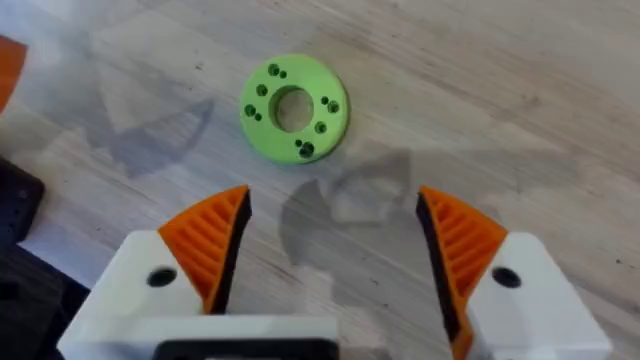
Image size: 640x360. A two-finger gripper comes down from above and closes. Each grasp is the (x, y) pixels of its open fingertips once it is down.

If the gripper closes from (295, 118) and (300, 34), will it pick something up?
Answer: Yes

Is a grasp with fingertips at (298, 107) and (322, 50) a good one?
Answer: Yes

